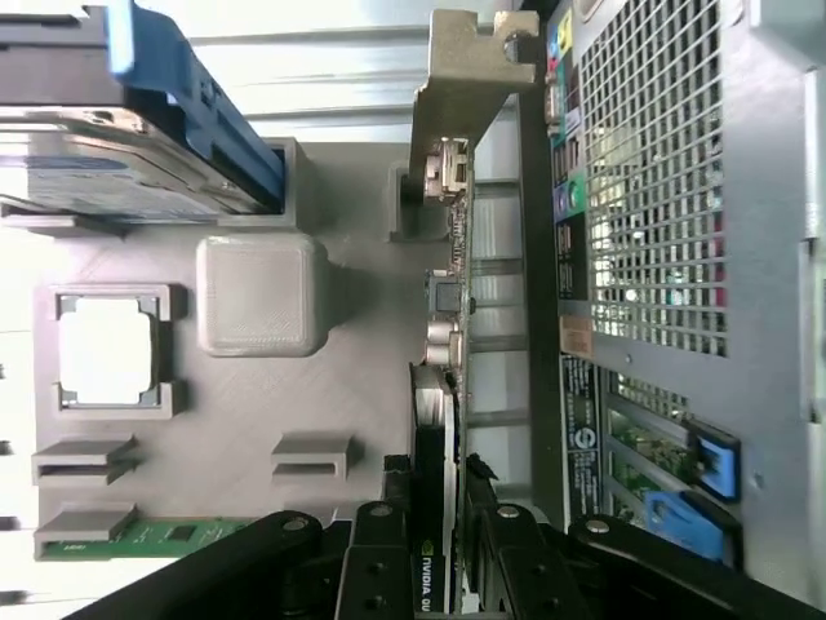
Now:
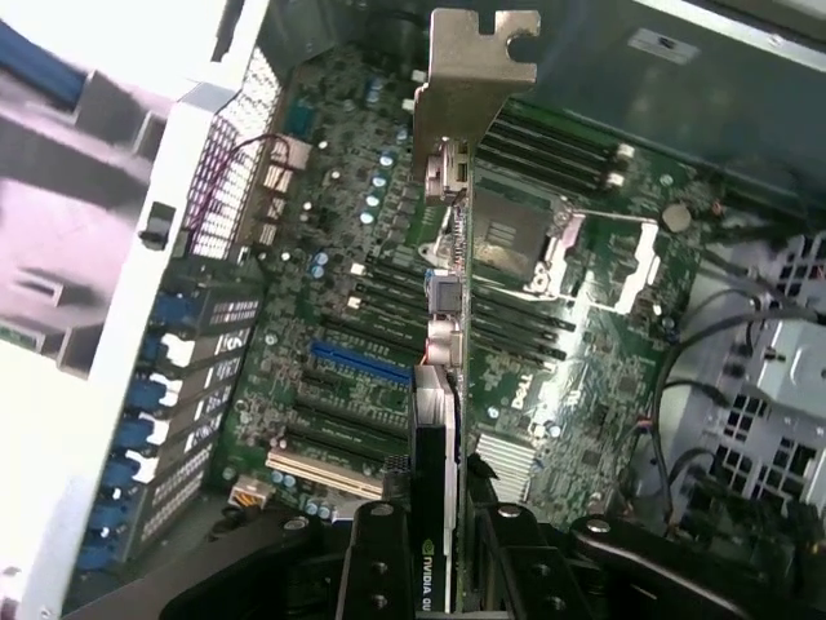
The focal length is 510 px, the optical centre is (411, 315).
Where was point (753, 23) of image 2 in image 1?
out of view
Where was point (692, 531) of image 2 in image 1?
out of view
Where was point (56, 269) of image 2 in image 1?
[301, 430]
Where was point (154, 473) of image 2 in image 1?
out of view
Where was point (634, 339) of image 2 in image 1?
out of view
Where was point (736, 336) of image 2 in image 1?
out of view
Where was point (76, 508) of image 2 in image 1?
out of view
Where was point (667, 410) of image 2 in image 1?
out of view
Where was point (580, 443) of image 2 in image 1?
out of view
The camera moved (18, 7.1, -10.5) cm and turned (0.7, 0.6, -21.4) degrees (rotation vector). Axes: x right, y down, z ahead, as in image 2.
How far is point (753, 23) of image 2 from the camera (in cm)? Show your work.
Match in image 1: out of view, so can't triangulate
Depth ~ 20.7 cm
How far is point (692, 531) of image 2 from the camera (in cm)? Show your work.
Match in image 1: out of view, so can't triangulate
Depth ~ 31.6 cm
